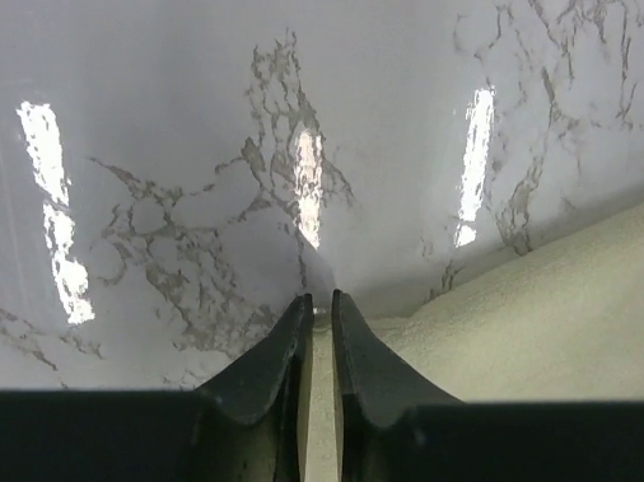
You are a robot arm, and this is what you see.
Input: Please determine how far apart pixel <312, 75> and the towel at pixel <573, 304> are. Use m.
Output: 0.125 meters
Input: Identify the one closer to the camera: pixel <312, 75> or the towel at pixel <573, 304>.
Output: Pixel <312, 75>
Input: What is the depth value of pixel <438, 149> in m?
Output: 0.146 meters
Input: Pixel <505, 168> closer than 0.37 meters to the lens? (Y/N)
Output: Y
Input: In terms of depth, which comes first from the camera: pixel <410, 313> or pixel <259, 47>?
Output: Pixel <259, 47>
